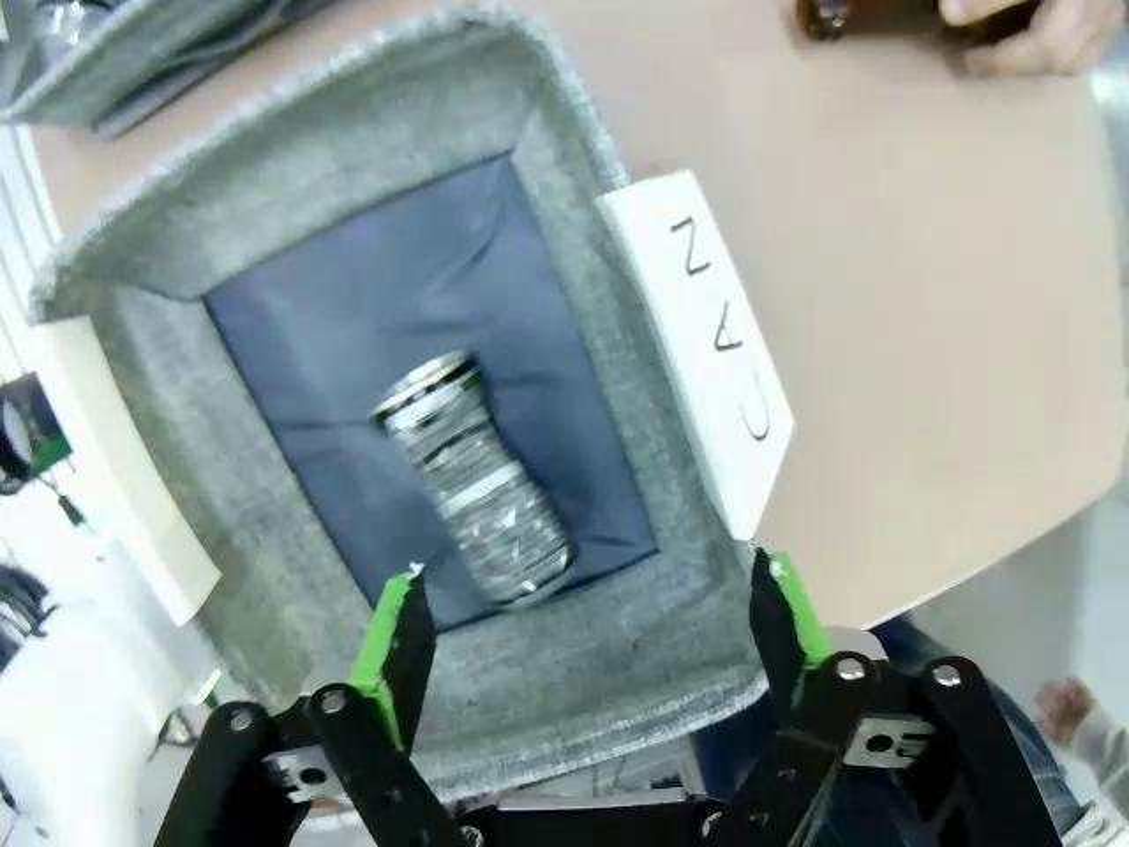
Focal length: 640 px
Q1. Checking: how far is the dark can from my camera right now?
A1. 10.7 in

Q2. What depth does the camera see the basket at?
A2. 7.4 in

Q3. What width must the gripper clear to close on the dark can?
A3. 1.6 in

